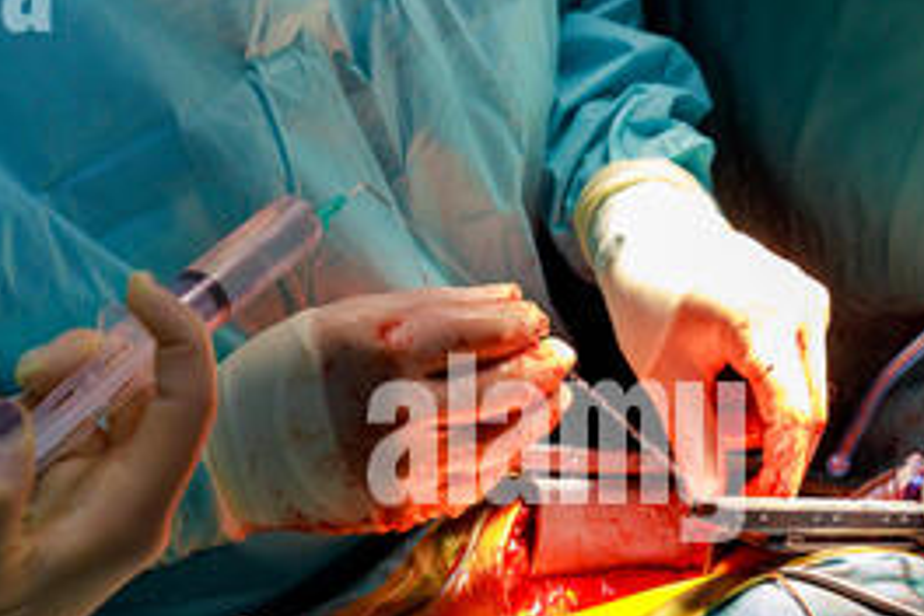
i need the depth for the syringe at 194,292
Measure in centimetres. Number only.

54.4

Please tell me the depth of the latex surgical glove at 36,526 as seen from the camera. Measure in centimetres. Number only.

51.4

